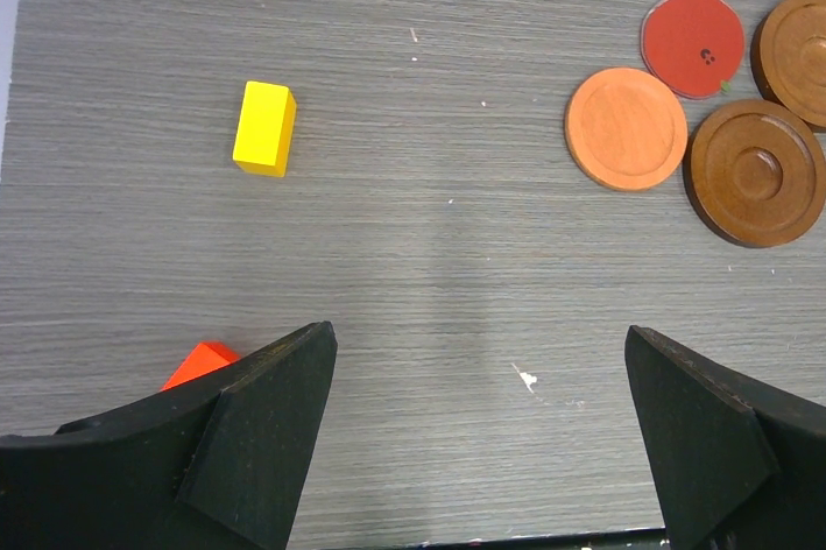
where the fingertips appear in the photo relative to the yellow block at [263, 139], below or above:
below
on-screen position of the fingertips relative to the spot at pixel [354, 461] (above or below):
above
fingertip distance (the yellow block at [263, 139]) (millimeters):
220
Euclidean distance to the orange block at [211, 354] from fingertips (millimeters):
203
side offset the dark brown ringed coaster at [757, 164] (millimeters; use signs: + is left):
-201
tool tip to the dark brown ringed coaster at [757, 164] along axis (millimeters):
212
